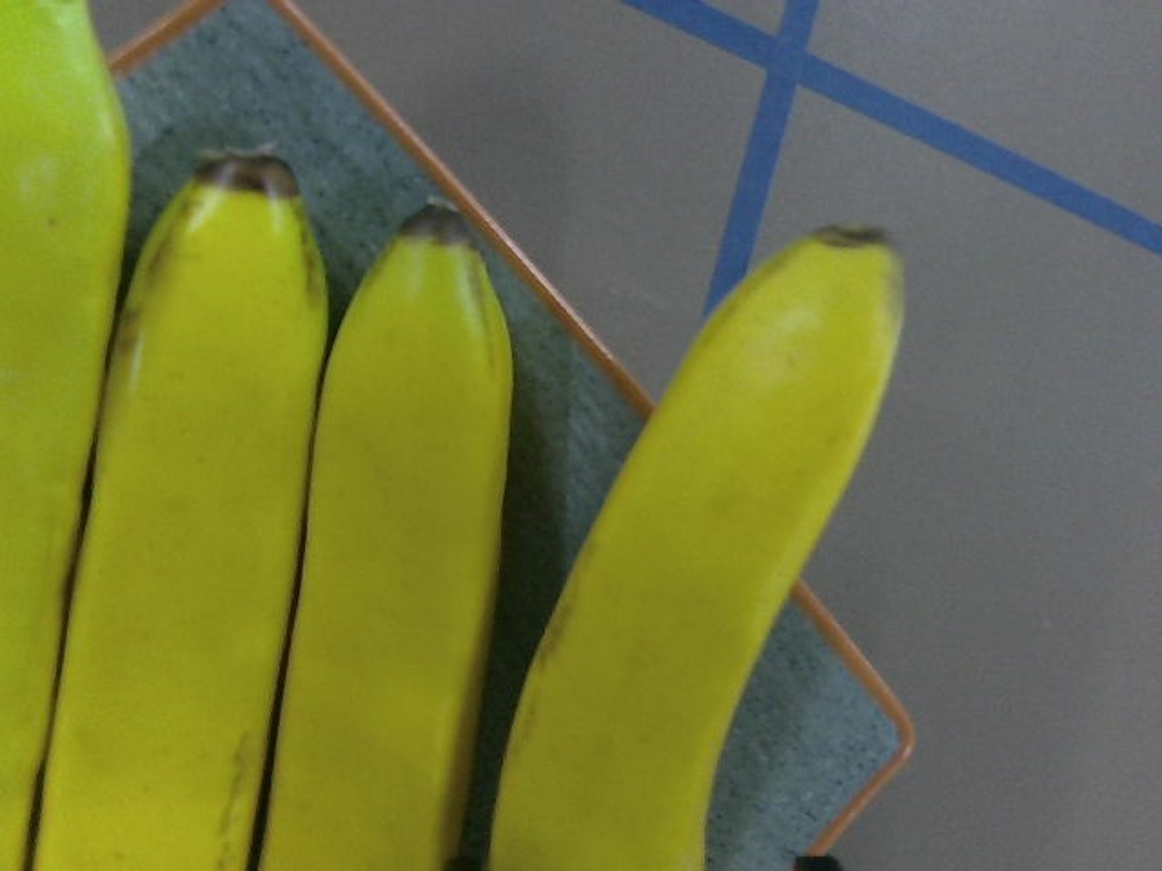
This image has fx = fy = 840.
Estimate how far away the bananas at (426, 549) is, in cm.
14.8
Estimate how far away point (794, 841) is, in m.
0.186
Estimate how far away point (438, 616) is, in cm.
14.9
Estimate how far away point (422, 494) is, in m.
0.146
